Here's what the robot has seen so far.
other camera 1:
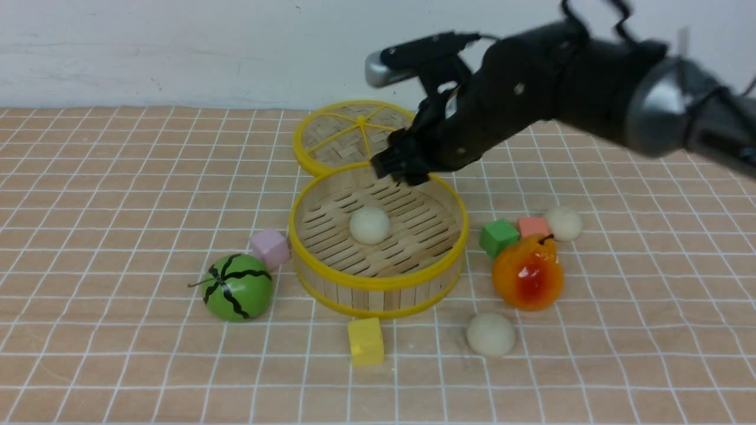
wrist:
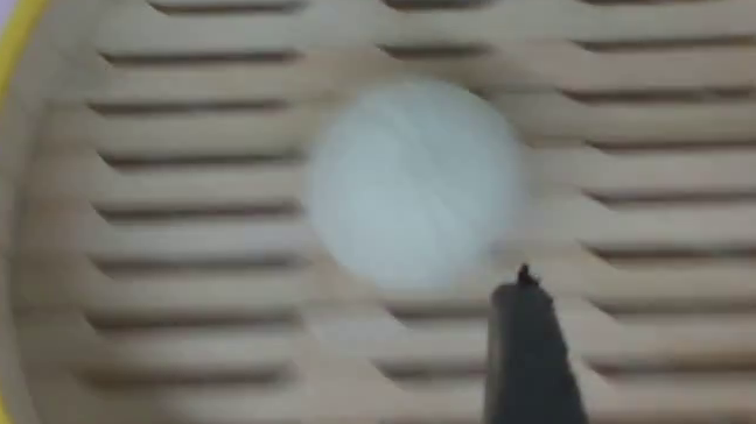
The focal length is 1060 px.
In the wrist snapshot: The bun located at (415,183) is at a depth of 227 mm.
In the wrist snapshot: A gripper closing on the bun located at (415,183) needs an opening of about 51 mm.
